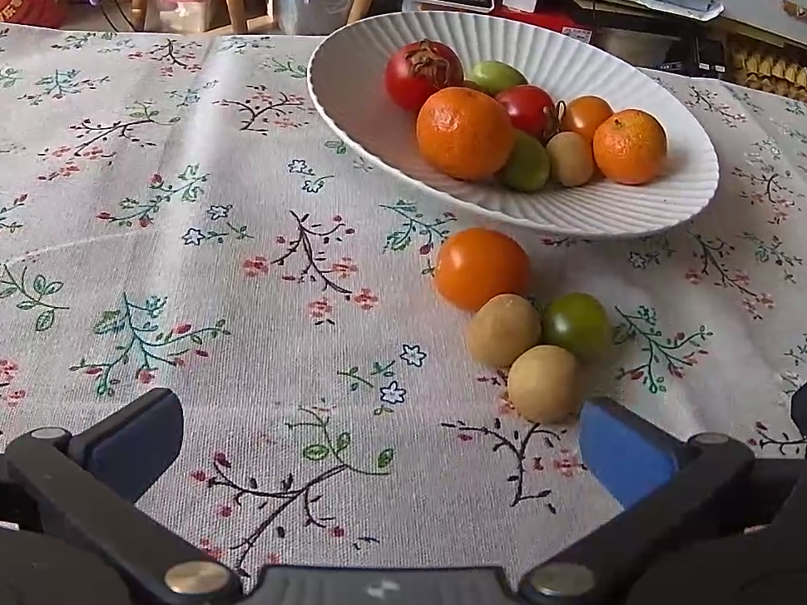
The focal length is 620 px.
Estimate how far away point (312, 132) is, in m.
0.311
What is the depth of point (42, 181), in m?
0.262
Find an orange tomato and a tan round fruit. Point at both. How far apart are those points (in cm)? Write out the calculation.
Orange tomato: pixel (481, 266), depth: about 22.6 cm
Tan round fruit: pixel (499, 334), depth: about 21.0 cm
Gap across the image: about 2.3 cm
Depth gap = 22.6 - 21.0 = 1.6 cm
Distance = sqrt(gap across the image^2 + depth gap^2) = sqrt(2.3^2 + 1.6^2) = 2.8 cm
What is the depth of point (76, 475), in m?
0.079
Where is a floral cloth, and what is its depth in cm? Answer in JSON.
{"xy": [101, 217], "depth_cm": 25.0}
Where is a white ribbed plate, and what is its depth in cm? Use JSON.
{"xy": [347, 67], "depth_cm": 30.5}
